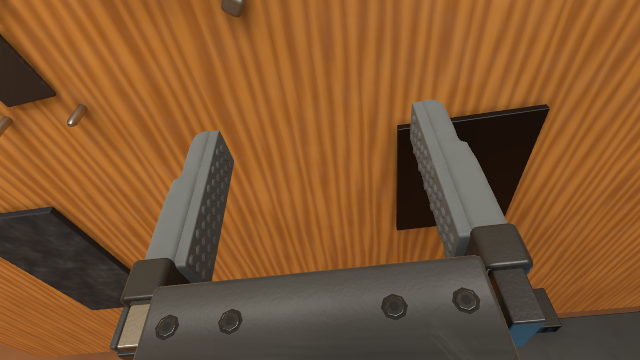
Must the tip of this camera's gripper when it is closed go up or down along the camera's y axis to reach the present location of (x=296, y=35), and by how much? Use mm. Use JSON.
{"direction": "up", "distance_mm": 208}

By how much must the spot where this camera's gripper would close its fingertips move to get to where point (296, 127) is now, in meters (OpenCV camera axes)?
(-0.045, -0.085, 0.545)

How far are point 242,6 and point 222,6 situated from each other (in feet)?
0.091

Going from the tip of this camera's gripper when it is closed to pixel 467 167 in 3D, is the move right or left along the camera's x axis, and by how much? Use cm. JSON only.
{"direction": "right", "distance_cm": 4.2}

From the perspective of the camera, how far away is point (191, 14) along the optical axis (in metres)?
0.508

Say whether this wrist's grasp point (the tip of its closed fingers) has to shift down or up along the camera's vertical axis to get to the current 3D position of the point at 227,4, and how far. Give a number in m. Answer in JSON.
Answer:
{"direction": "up", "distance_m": 0.226}

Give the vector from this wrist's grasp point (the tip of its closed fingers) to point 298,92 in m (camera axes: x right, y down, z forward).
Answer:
(-0.037, -0.138, 0.485)

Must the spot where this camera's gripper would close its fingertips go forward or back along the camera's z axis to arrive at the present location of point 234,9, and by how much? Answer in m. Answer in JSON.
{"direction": "forward", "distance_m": 0.355}

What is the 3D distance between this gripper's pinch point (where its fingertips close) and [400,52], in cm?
49.3

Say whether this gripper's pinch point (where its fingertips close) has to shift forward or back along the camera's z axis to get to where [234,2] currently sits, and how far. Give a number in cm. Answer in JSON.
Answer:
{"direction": "forward", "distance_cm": 34.8}

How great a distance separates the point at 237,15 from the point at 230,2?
19mm

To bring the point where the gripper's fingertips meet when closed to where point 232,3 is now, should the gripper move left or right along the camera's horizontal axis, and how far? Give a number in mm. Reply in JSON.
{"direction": "left", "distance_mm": 120}

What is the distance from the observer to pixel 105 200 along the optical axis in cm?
82.2

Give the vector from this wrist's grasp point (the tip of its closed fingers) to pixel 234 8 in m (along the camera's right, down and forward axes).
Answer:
(-0.119, -0.223, 0.354)

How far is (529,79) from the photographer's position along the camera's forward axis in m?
0.609

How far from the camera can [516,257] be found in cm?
7.6

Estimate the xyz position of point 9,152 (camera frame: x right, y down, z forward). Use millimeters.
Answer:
(-630, -56, 699)

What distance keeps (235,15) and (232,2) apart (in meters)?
0.018

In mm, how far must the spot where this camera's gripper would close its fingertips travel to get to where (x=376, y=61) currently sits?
489

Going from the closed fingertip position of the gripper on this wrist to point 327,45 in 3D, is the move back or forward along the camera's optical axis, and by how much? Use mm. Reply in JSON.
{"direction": "forward", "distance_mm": 422}
